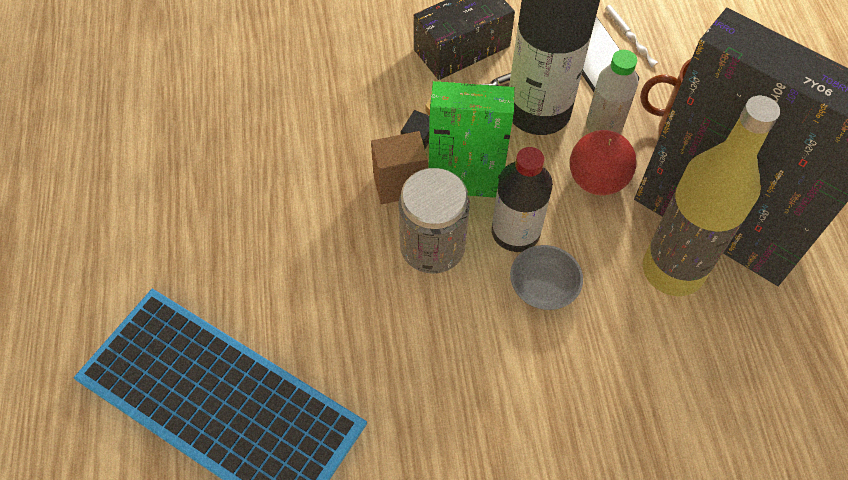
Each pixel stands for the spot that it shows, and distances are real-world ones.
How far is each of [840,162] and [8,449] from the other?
35.38 inches

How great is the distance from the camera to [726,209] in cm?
83.1

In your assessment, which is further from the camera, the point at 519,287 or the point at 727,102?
the point at 519,287

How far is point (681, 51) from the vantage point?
46.78 inches

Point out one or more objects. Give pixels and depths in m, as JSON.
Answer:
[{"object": "keyboard", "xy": [218, 398], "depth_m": 0.913}, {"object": "box", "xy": [396, 163], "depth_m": 0.992}]

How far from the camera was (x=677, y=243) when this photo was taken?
910 millimetres

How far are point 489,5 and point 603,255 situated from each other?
14.82 inches

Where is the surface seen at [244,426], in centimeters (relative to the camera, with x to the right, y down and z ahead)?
(-19.1, 19.8, 89.4)

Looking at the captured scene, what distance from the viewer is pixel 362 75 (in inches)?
45.74

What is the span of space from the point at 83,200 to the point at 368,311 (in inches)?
15.46

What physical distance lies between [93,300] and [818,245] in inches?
34.38

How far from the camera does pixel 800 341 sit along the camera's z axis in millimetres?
967

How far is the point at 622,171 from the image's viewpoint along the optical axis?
39.77 inches

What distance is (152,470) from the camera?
887 millimetres

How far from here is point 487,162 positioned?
39.28 inches

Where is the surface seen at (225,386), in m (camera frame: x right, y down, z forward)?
(-0.216, 0.159, 0.916)

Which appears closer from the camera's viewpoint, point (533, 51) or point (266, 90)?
point (533, 51)

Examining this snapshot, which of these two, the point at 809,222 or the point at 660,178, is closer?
the point at 809,222
